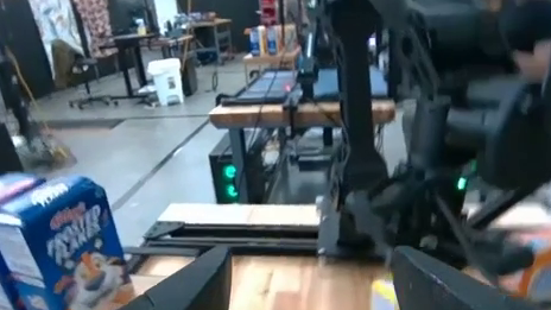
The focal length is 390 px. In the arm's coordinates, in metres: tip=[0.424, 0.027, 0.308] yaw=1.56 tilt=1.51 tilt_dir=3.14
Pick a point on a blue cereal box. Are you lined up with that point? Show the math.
Blue cereal box: pixel (51, 226)
Where the gripper would land if lowered vertically: below the picture
Offset right in the picture ≈ -0.184 m
Offset up in the picture ≈ 0.152 m
Picture right, in the arm's axes = (cos(yaw), sin(yaw)) = (cos(1.56), sin(1.56)) = (0.011, 1.000)
Picture up, in the arm's axes = (-sin(yaw), cos(yaw)) = (-1.000, 0.011)
Move = offset right * picture right + offset up * picture up = -0.184 * (0.011, 1.000) + 0.152 * (-1.000, 0.011) = (-0.154, -0.182) m
Goal = tip + move = (0.424, 0.027) + (-0.154, -0.182) = (0.270, -0.155) m
Length of the move = sqrt((-0.154)^2 + (-0.182)^2) = 0.238 m
Lined up (within 0.02 m)? 0.238 >= 0.02, so no
